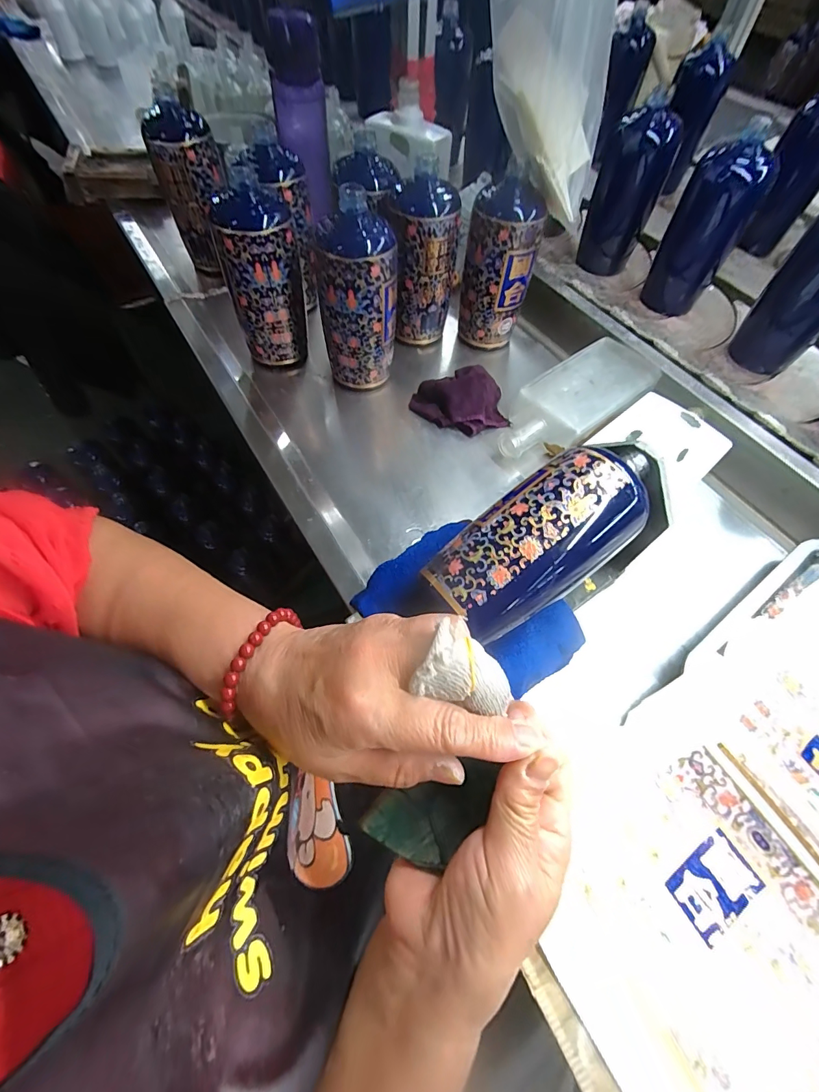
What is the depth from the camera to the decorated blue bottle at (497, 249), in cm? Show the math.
Edges: (516, 168), (486, 350)
Physical span parallel to the image plane ≈ 22.7 cm
Span in pixels = √((516 − 486)² + (350 − 168)²) = 184 px
Focal length ≈ 420 px
Distance = focal length × physical span / span in pixels = 420 × 22.7 / 184 = 51.8 cm
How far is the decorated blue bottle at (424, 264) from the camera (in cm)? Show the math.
Edges: (422, 162), (433, 344)
Physical span parallel to the image plane ≈ 22.2 cm
Span in pixels = √((433 − 422)² + (344 − 162)²) = 182 px
Distance = focal length × physical span / span in pixels = 420 × 22.2 / 182 = 51.2 cm
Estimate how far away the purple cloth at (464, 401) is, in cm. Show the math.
Edges: (410, 411), (498, 386)
Physical span parallel to the image plane ≈ 10.7 cm
Span in pixels = √((498 − 410)² + (411 − 386)²) = 91 px
Distance = focal length × physical span / span in pixels = 420 × 10.7 / 91 = 49.4 cm
